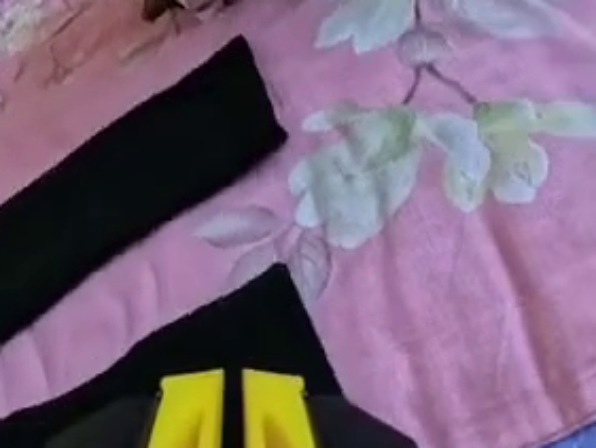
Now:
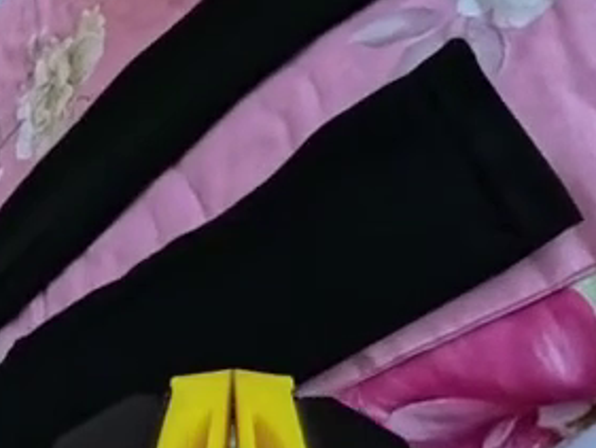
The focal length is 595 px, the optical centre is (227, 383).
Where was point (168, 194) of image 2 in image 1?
[20, 357]
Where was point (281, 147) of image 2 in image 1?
[118, 339]
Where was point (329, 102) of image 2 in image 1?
[165, 303]
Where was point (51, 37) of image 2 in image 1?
out of view
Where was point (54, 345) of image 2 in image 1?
out of view
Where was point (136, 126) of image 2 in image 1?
out of view
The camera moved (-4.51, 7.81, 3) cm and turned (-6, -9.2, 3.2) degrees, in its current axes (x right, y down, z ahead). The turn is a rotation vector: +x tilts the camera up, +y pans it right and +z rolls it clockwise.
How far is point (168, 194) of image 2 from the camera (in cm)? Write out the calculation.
Match in image 1: (20, 357)
Lens distortion: too large to triangulate
Depth ≈ 42.1 cm
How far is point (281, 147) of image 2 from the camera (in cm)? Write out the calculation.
Match in image 1: (118, 339)
Lens distortion: too large to triangulate
Depth ≈ 35.2 cm
